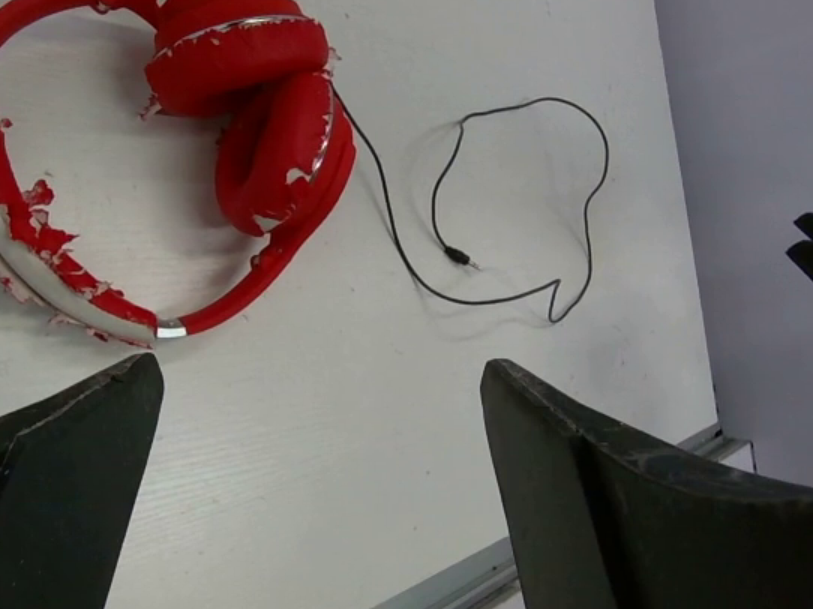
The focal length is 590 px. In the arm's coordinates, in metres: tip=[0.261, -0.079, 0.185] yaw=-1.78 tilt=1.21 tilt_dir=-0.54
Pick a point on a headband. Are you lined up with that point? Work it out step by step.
Headband: pixel (14, 231)
Going straight down, the gripper lands at: (101, 394)
Gap right in the picture ≈ -0.050 m
Gap up in the picture ≈ 0.061 m
Picture right, in the arm's axes = (cos(yaw), sin(yaw)) = (cos(-1.78), sin(-1.78)) = (-0.208, -0.978)
Picture up, in the arm's axes = (-sin(yaw), cos(yaw)) = (0.978, -0.208)
Move = gap right × picture right + gap up × picture up = -0.050 × (-0.208, -0.978) + 0.061 × (0.978, -0.208) = (0.070, 0.036) m
Goal = tip + move = (0.261, -0.079) + (0.070, 0.036) = (0.331, -0.043) m
Distance to move = √(0.070² + 0.036²) = 0.079 m
Lined up (within 0.02 m)? 0.079 ≥ 0.02, so no
